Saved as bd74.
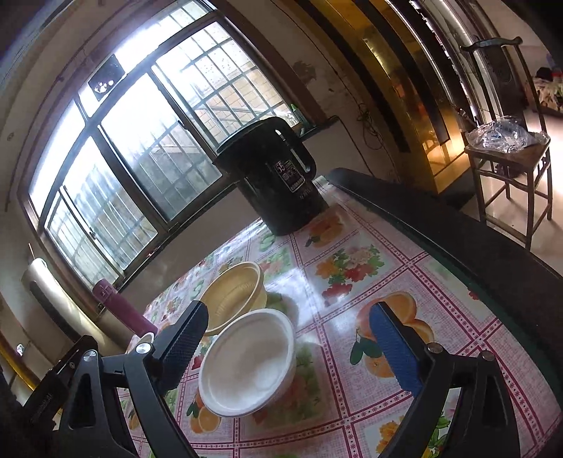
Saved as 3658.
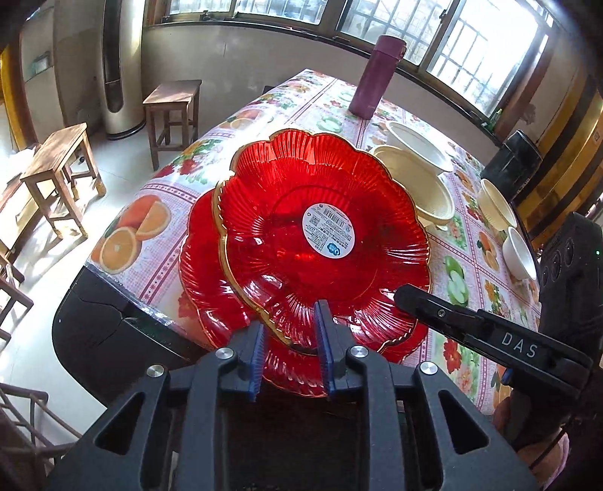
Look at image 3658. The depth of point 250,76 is 1168 mm.
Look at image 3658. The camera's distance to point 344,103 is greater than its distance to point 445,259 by 232 mm.
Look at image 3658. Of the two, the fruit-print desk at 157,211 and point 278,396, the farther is the fruit-print desk at 157,211.
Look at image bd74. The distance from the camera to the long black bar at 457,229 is 191 mm.
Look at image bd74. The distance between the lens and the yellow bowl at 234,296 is 376 mm.
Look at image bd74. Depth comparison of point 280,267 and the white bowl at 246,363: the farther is point 280,267.
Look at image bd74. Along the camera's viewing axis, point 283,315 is 213 mm out.
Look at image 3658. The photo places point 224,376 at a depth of 69 mm.
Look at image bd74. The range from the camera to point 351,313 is 217 mm.
